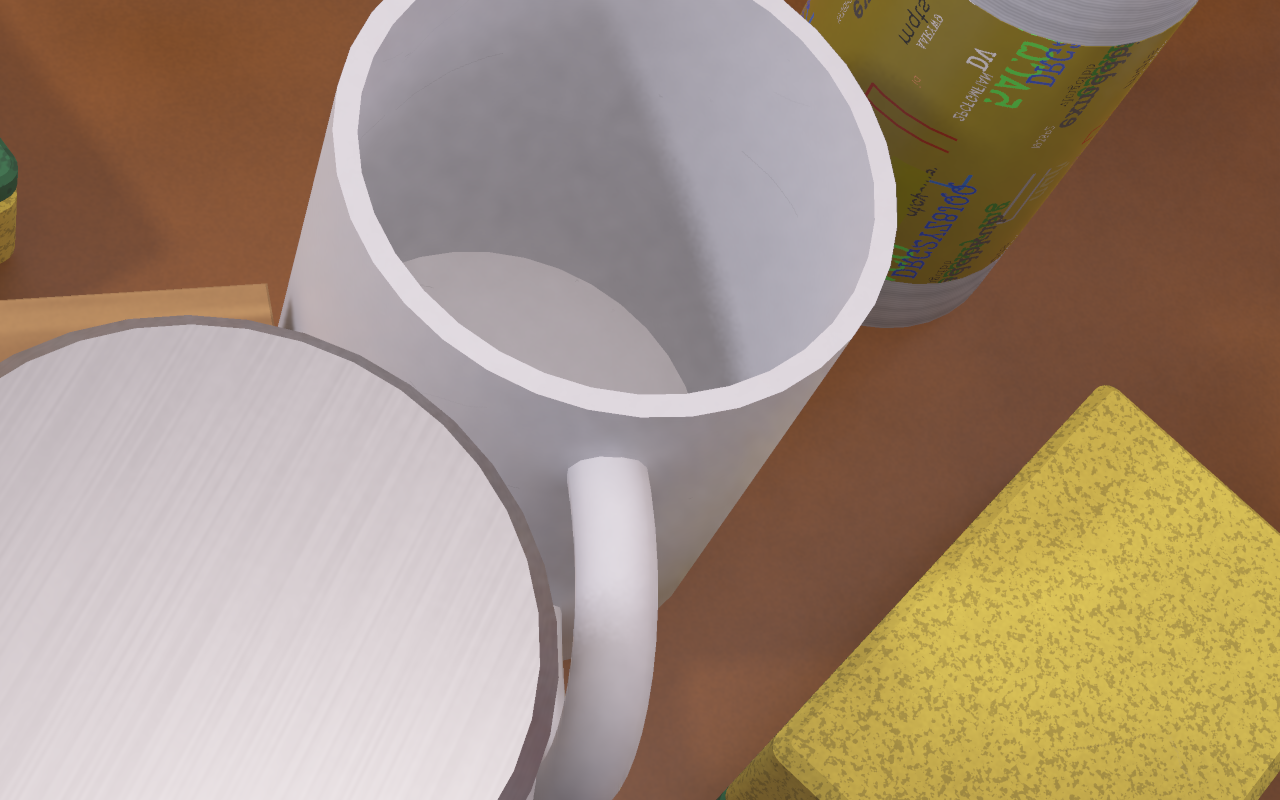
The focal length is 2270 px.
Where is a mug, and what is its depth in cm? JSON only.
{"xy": [600, 269], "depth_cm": 36.1}
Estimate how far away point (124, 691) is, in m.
0.172
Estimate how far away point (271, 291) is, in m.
0.354
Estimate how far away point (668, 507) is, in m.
0.292
